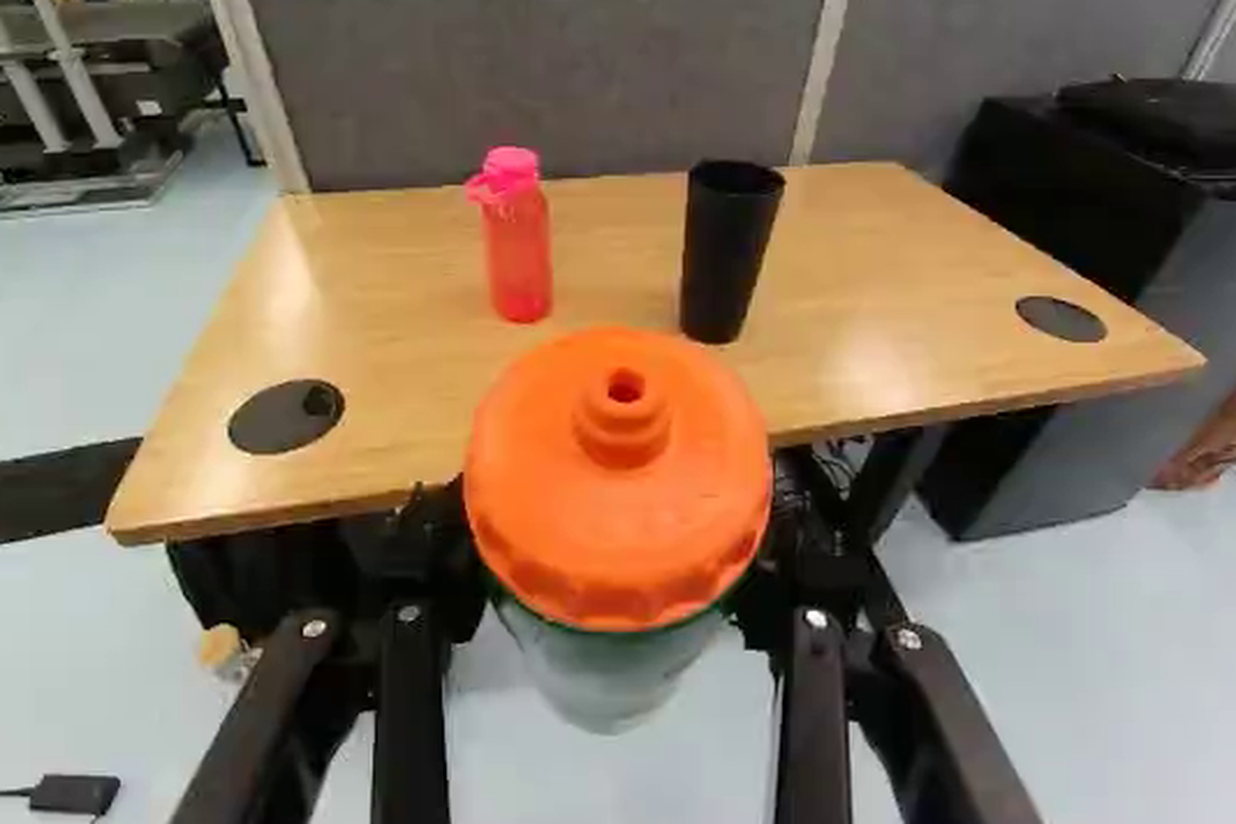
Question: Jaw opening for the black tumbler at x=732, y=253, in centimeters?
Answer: 7.6cm.

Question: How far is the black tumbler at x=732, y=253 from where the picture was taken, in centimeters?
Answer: 51.2cm.

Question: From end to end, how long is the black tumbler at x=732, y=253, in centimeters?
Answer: 18.2cm.

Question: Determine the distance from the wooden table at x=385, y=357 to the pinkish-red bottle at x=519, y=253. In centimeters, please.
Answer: 17.1cm.

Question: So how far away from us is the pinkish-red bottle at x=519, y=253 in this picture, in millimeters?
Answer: 559mm.

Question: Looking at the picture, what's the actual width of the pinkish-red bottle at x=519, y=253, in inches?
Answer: 2.8in.

